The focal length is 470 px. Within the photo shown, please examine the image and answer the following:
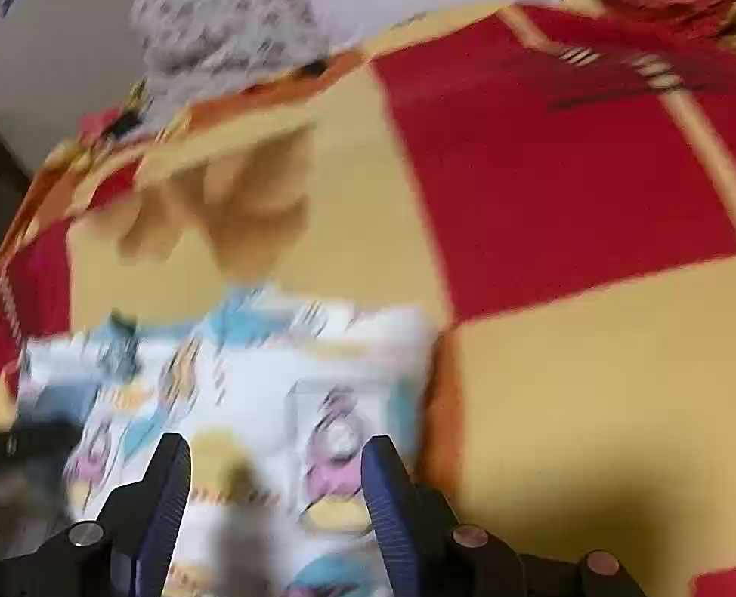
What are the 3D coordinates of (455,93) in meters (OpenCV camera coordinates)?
(0.044, -0.094, 0.197)

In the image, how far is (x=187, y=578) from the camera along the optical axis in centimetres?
13.2

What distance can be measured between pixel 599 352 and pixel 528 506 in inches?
2.15

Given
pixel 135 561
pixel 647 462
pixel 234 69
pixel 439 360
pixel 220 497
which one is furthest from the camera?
pixel 234 69

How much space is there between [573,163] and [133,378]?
0.218 meters

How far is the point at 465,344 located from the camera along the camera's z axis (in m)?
0.173

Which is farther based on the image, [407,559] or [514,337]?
[514,337]

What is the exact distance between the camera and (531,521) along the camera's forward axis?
0.415ft

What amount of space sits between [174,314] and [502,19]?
334 millimetres

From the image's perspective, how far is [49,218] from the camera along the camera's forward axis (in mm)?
556

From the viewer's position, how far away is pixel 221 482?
0.146 m

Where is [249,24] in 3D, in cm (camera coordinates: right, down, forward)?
(-18.5, -49.3, 70.5)

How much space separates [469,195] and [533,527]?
126mm

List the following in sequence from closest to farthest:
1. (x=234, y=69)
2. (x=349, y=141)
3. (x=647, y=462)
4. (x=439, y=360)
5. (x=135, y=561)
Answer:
(x=135, y=561) → (x=647, y=462) → (x=439, y=360) → (x=349, y=141) → (x=234, y=69)

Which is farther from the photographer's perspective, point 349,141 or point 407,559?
point 349,141

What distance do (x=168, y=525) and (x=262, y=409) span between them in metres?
0.073

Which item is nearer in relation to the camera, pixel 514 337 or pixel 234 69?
pixel 514 337

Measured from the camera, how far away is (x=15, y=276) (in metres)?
0.330

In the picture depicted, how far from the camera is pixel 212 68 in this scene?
30.65 inches

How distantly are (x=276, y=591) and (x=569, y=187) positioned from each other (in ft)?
0.576

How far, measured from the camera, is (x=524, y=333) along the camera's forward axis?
0.161m

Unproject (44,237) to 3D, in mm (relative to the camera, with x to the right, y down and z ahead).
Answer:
(-275, -58, 327)

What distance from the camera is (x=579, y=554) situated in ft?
0.375
